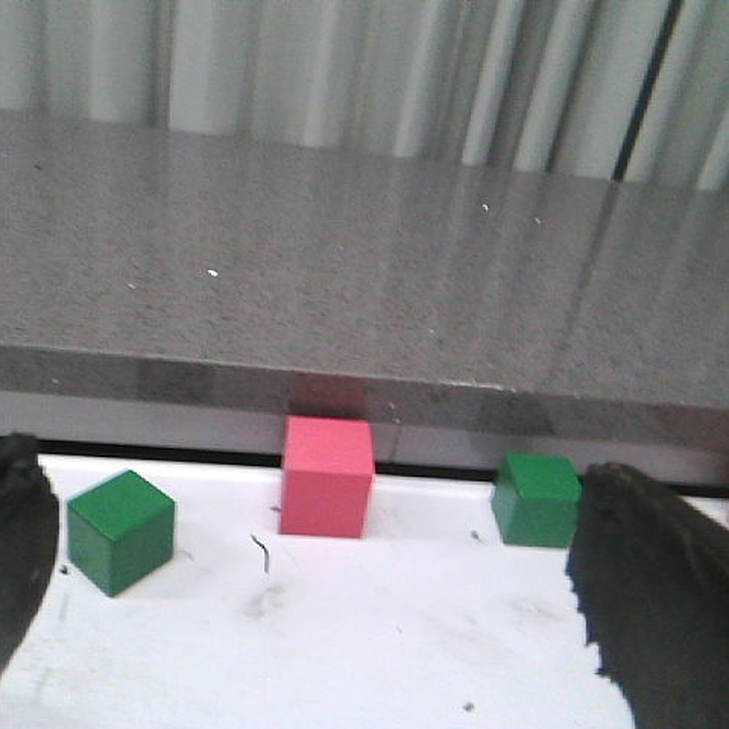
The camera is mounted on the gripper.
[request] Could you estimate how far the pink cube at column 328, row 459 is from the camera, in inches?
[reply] ~19.6 in
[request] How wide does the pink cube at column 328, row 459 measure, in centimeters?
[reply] ~5.8 cm
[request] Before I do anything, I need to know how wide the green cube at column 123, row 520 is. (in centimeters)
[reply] ~7.3 cm
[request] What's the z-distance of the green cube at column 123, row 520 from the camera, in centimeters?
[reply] ~44.5 cm
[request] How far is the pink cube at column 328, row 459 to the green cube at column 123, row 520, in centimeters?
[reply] ~13.6 cm
